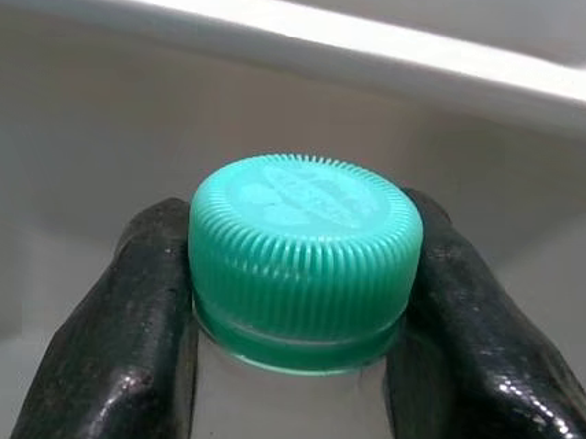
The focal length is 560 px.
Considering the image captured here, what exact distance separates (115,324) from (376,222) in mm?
33

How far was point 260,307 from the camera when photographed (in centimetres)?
6.6

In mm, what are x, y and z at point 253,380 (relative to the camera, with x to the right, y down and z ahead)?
(-5, 21, 75)

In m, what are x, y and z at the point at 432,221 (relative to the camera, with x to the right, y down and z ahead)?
(0.020, 0.000, 0.082)

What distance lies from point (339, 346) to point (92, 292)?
0.100 ft

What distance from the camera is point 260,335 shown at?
6.8 cm

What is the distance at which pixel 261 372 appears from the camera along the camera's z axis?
0.240ft

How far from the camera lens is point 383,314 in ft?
0.23

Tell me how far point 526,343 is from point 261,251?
0.101ft

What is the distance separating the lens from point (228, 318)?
68mm

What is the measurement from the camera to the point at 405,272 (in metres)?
0.07

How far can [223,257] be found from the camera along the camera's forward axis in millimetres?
66

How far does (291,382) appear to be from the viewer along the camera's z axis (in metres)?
0.07

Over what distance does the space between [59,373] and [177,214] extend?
1.09 inches

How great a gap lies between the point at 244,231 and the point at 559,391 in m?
0.04

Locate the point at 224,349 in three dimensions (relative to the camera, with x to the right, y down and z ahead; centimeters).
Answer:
(-0.9, 1.7, 7.2)

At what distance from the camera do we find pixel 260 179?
7.9 cm

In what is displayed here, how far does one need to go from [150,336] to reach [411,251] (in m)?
0.03
